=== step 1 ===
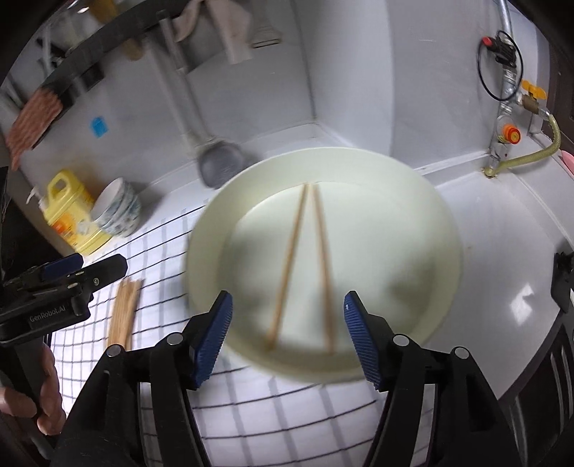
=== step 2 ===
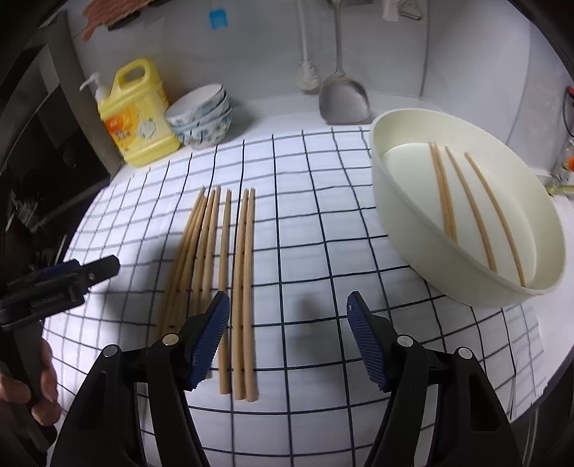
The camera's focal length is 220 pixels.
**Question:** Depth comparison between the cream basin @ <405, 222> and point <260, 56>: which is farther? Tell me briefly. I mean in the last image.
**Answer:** It would be point <260, 56>.

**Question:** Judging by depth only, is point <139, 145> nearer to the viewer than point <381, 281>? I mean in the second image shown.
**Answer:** No

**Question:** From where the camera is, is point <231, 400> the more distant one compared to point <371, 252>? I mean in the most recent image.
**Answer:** No

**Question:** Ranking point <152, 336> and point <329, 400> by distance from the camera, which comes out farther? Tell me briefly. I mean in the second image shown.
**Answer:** Point <152, 336>, I'd say.

